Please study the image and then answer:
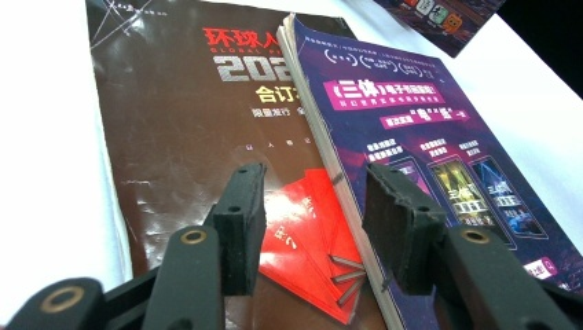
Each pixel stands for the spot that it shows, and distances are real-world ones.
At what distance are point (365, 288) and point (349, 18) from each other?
258mm

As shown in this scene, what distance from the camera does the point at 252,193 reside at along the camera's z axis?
8.3cm

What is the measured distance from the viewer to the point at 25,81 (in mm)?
141

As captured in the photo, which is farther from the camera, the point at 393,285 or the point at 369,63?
the point at 369,63

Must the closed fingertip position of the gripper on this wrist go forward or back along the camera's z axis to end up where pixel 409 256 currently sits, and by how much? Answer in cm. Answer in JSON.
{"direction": "back", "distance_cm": 3.9}

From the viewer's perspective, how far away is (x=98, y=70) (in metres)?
0.153

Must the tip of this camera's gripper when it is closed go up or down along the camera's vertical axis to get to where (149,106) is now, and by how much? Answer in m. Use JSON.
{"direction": "up", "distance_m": 0.038}

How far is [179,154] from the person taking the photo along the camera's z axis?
0.146m

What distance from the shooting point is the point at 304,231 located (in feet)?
0.489

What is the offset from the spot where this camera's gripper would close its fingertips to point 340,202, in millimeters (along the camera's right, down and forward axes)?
(18, 13, 53)

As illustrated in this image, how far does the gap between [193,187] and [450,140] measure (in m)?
0.192

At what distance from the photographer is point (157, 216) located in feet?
0.415

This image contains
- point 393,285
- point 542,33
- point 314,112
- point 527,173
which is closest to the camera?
point 393,285

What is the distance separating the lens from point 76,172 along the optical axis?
0.128m

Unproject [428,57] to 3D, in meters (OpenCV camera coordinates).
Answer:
(0.136, -0.107, 0.293)

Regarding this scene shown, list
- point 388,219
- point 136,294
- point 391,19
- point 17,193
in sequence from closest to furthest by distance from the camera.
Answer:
1. point 136,294
2. point 388,219
3. point 17,193
4. point 391,19

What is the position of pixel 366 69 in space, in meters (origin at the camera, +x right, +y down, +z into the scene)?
(0.059, -0.075, 0.234)

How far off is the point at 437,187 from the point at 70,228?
0.648 ft

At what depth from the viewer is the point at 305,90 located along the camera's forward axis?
194mm

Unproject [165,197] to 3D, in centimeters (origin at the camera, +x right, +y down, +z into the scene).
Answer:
(-5.6, 1.4, 13.2)

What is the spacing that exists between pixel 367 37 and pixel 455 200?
178mm

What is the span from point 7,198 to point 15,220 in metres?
0.010

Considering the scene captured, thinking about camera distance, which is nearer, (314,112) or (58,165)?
(58,165)

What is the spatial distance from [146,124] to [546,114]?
1.417 feet

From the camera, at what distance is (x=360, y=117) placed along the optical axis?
0.653 ft

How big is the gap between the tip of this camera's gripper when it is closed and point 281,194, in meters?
0.045

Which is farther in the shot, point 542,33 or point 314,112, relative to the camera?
point 542,33
